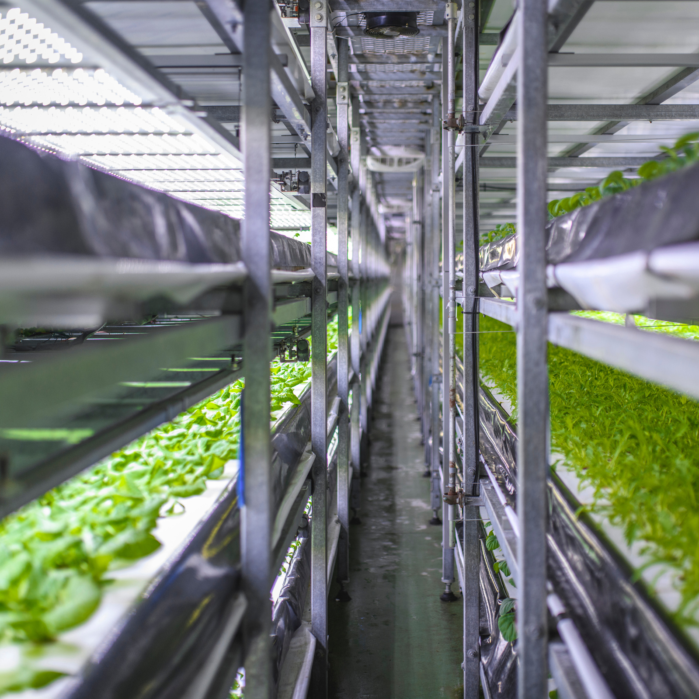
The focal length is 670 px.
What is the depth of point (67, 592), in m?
1.064
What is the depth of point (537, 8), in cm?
117.9
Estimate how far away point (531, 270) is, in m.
1.208
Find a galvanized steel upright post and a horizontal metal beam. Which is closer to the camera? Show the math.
Galvanized steel upright post: at (446, 305), depth ≈ 258.2 cm
Horizontal metal beam: at (643, 111), depth ≈ 202.1 cm
Comparison: 202.1 < 258.2
Closer: horizontal metal beam
